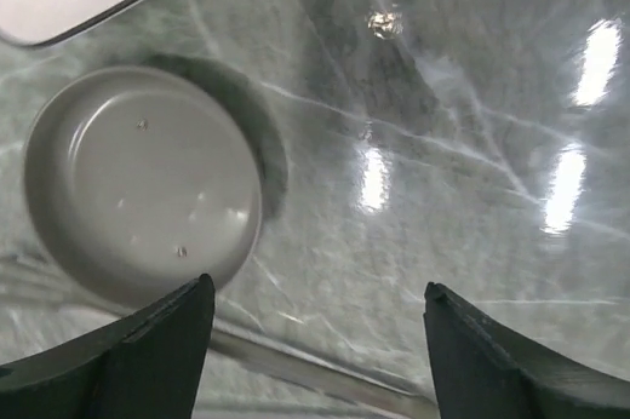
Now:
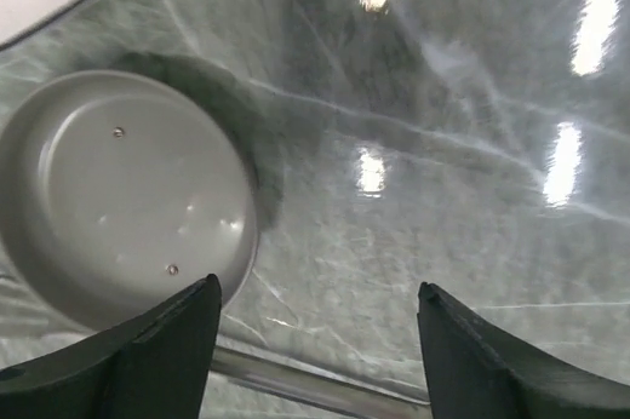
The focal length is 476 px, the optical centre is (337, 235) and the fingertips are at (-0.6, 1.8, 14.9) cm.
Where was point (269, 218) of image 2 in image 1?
[272, 209]
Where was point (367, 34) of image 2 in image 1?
[368, 47]
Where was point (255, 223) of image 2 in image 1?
[259, 213]
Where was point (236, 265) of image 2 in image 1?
[239, 252]
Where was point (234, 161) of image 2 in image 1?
[244, 155]
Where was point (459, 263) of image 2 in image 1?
[443, 258]
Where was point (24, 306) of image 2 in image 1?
[39, 283]
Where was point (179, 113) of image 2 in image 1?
[198, 109]
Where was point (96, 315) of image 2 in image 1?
[110, 289]
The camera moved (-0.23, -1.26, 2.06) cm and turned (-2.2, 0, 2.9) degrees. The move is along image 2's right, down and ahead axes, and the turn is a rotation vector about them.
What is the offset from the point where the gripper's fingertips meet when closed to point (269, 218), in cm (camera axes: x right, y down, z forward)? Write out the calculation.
Same point in image 1: (272, 209)
Lens distortion: small
Corrected for the turn = (272, 209) rotated by (2.2, 0, -2.9) degrees = (270, 194)
Parallax in y = 194 - 218 = -24 px
Pixels from centre = 194 - 235 = -41 px
Depth = (focal length * move down - pixels from centre * move ahead) / parallax = (476 * (-1.26) - (-41) * 2.06) / (-24) = (-599.76 - (-84.46)) / (-24) = -515.3 / (-24) = 21.5 cm
Right of the camera = (x - centre x) * depth / focal length = (269 - 337) * 21.5 / 476 = -3.1 cm
Down from the camera = (y - centre y) * depth / focal length = (218 - 235) * 21.5 / 476 = -0.8 cm
Offset = (right, down, depth) - fingertips = (-3.1, -0.8, 21.5) - (-0.6, 1.8, 14.9) = (-2.5, -2.6, 6.6) cm
Between the fingers? no
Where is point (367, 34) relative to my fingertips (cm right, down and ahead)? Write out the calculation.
Same point in image 1: (368, 47)
Lens distortion: small
Corrected for the turn = (368, 47) rotated by (2.2, 0, -2.9) degrees = (358, 24)
Parallax in y = 24 - 34 = -10 px
Pixels from centre = 24 - 235 = -211 px
Depth = (focal length * move down - pixels from centre * move ahead) / parallax = (476 * (-1.26) - (-211) * 2.06) / (-10) = (-599.76 - (-434.66)) / (-10) = -165.1 / (-10) = 16.5 cm
Right of the camera = (x - centre x) * depth / focal length = (367 - 337) * 16.5 / 476 = 1.0 cm
Down from the camera = (y - centre y) * depth / focal length = (34 - 235) * 16.5 / 476 = -7.0 cm
Offset = (right, down, depth) - fingertips = (1.0, -7.0, 16.5) - (-0.6, 1.8, 14.9) = (1.6, -8.8, 1.6) cm
Between the fingers? no
